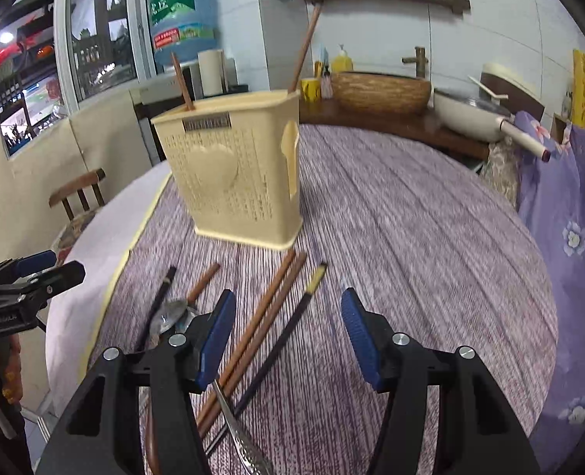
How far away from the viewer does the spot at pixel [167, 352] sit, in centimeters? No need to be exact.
Looking through the camera, the spot at pixel [167, 352] is about 7 cm away.

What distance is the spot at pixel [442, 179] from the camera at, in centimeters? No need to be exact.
From the lens, the spot at pixel [442, 179] is about 36 cm away.

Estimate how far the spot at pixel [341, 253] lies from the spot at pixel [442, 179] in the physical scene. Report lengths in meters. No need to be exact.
Going straight from the spot at pixel [442, 179] to the spot at pixel [341, 253] covers 0.27 m.

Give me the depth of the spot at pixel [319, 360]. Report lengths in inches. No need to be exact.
The spot at pixel [319, 360] is at a depth of 7 in.

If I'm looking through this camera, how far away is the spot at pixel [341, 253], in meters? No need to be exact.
The spot at pixel [341, 253] appears at a camera distance of 0.25 m.

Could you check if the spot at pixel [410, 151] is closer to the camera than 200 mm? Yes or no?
no

